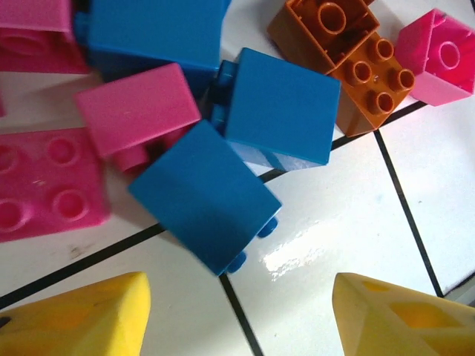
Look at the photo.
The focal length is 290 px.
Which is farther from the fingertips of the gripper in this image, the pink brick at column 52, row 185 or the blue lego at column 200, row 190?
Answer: The pink brick.
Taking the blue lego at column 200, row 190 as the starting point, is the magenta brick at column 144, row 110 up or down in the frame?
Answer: Up.
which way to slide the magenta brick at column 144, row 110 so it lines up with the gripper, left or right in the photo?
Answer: Right.
